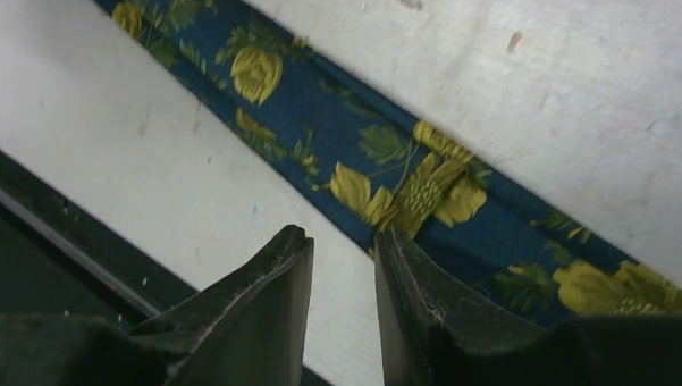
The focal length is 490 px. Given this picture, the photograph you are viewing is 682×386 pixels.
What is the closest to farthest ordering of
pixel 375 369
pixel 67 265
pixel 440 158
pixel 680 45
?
pixel 680 45
pixel 440 158
pixel 375 369
pixel 67 265

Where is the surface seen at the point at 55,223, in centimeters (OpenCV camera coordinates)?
(-16.8, 1.8, 29.2)

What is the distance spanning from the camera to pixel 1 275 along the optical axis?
1.029 feet

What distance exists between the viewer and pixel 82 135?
10.84 inches

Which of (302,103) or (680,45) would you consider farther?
(302,103)

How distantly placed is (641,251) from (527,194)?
39 mm

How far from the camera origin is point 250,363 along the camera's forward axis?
0.065m

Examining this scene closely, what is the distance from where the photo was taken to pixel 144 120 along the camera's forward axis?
0.252 m

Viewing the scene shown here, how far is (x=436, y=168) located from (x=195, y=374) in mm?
147

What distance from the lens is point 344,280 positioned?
0.205 metres

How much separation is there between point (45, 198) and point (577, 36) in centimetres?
29.3

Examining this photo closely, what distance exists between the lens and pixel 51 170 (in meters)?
0.290

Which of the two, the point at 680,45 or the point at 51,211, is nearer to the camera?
the point at 680,45

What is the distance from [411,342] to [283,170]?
0.146 meters

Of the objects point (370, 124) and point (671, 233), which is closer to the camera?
point (671, 233)

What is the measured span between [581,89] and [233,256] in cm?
16.1

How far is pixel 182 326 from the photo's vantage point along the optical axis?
7.3cm

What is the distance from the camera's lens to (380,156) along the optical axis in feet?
0.630

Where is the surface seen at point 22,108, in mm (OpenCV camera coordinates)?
(-195, -52, 300)

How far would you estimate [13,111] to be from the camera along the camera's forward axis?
12.00 inches

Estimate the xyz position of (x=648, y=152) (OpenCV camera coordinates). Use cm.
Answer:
(9.7, -1.3, 15.1)

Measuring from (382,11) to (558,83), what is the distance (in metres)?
0.071

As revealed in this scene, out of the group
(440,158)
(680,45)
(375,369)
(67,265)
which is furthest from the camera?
(67,265)
